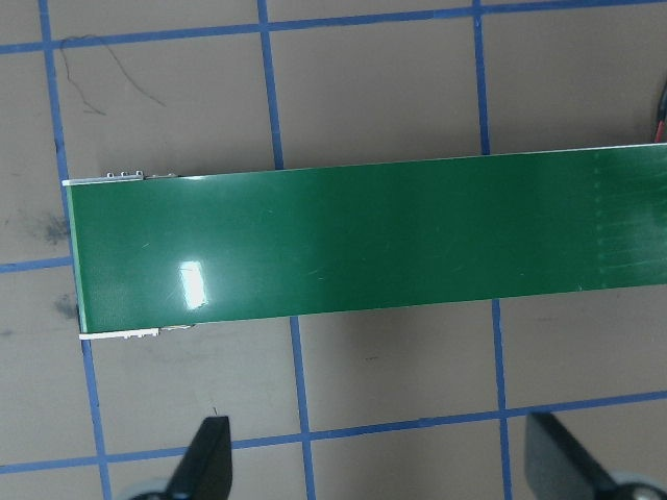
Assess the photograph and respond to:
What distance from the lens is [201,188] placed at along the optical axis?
0.48 m

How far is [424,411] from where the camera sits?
1.908 feet

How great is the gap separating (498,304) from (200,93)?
427 millimetres

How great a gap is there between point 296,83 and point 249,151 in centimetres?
9.4

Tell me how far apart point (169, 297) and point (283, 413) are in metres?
0.20

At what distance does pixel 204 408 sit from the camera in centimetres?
56.8

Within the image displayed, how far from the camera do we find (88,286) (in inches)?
19.10

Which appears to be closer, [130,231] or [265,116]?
[130,231]

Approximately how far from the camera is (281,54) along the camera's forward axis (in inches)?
21.60

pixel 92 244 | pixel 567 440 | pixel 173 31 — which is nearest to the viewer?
pixel 567 440

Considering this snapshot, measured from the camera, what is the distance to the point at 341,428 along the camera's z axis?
578 mm

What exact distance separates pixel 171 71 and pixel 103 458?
1.500 feet

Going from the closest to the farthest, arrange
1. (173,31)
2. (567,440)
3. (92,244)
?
(567,440) < (92,244) < (173,31)

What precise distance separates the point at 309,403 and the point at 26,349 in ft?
1.09

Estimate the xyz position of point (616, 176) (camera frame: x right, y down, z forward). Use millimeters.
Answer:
(291, -74, 505)

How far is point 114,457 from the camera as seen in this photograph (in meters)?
0.57

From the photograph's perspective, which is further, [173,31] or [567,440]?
[173,31]

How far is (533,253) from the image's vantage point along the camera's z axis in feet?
1.66

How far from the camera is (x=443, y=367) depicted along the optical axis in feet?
1.90

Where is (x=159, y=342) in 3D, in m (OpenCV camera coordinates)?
(-0.209, 0.111, 0.561)

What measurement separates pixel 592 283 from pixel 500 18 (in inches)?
12.58

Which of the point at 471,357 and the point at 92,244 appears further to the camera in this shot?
the point at 471,357

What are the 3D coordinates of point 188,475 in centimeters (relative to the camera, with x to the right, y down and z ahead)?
(-3.5, 5.3, 11.2)
